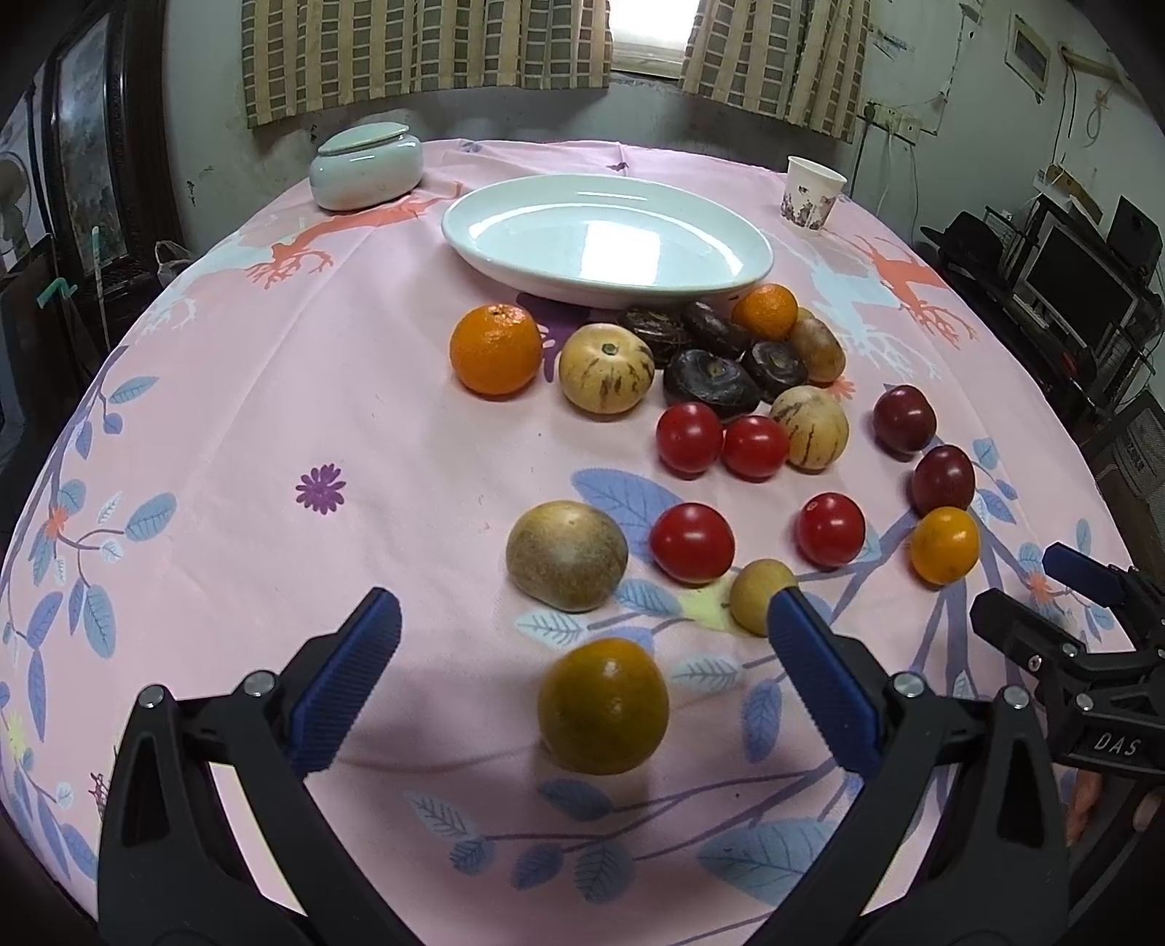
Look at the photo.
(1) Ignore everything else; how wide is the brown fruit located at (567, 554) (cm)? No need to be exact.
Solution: About 4cm, judging by the image.
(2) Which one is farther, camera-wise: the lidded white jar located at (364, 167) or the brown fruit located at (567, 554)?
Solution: The lidded white jar sits farther back.
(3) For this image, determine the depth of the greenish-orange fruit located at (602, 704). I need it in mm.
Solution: Its depth is about 104mm.
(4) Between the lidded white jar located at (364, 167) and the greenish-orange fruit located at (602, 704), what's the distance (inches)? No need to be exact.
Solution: Around 20in.
